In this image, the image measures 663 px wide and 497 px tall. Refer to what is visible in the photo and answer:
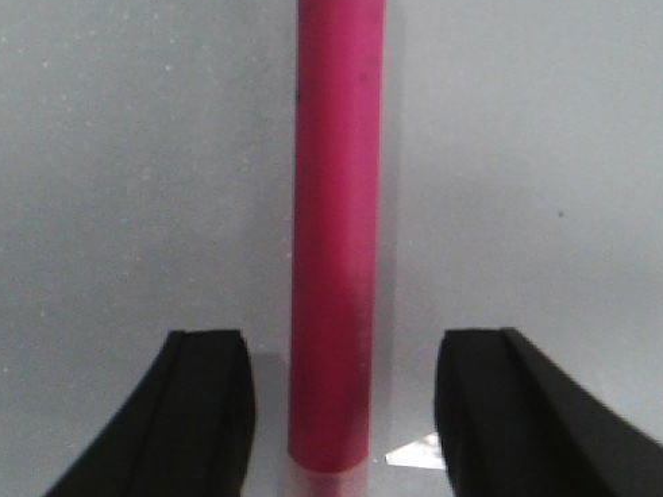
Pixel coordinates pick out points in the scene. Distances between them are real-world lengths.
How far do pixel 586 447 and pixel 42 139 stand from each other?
0.107 m

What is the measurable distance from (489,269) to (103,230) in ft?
0.248

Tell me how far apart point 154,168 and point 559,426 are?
8.5 centimetres

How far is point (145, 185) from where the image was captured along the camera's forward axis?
0.128 meters

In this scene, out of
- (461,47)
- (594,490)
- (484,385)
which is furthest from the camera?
(461,47)

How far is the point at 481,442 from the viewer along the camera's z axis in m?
0.084

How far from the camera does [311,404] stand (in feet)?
0.385

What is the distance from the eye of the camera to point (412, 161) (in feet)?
0.417

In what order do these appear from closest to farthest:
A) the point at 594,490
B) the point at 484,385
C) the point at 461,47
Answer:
the point at 594,490 → the point at 484,385 → the point at 461,47

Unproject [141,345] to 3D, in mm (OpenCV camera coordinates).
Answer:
(-38, 19, 133)

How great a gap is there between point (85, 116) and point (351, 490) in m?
0.086

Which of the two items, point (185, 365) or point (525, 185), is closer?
point (185, 365)

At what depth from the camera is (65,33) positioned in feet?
0.408

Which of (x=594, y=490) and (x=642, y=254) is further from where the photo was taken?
(x=642, y=254)

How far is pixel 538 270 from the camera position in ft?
0.426

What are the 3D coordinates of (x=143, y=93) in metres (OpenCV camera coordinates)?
(-0.036, -0.030, 0.126)

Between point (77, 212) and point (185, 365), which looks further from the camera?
point (77, 212)

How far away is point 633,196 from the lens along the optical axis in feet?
0.419

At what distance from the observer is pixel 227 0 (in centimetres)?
12.3

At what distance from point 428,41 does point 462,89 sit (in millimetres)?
11

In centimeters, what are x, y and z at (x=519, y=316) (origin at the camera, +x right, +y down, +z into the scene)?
(3.6, 1.3, 13.1)

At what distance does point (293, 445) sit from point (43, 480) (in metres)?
0.054

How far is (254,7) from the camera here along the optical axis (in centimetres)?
12.3
